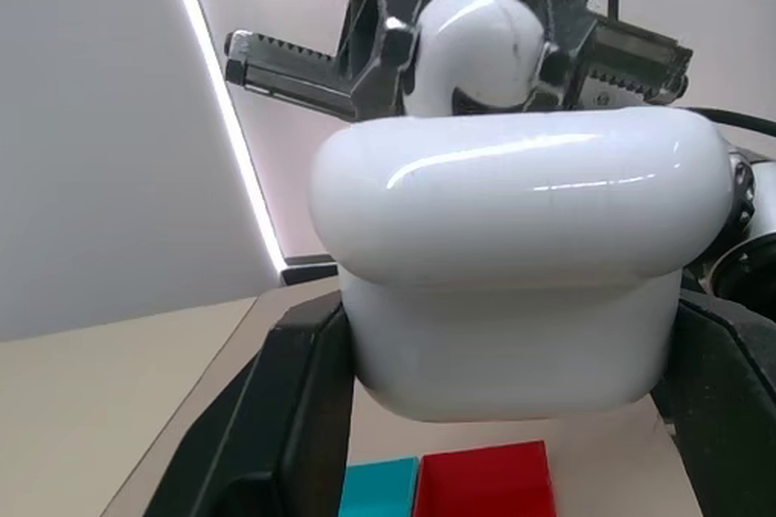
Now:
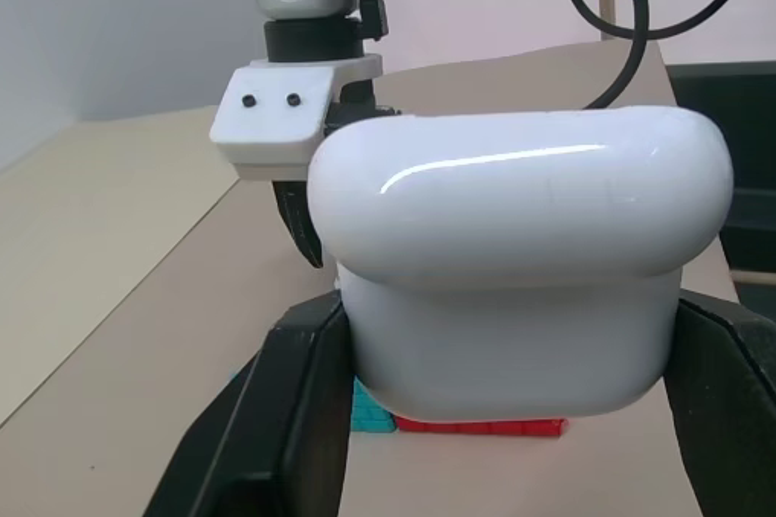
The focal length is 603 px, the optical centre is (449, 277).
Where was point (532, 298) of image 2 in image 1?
moved
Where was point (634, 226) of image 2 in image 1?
moved
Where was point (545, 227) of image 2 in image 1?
moved
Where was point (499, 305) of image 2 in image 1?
moved
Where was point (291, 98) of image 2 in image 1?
hidden
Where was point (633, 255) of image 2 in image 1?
on the gripper
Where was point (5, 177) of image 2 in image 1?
out of view
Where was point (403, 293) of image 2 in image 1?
moved
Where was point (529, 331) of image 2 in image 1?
moved
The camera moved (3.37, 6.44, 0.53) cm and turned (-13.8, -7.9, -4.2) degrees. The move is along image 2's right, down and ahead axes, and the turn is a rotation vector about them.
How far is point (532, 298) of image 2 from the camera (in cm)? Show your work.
Same point in image 1: it moved, so can't triangulate
Estimated depth ≈ 8.2 cm
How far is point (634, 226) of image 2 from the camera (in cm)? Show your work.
Same point in image 1: it moved, so can't triangulate
Estimated depth ≈ 7.0 cm
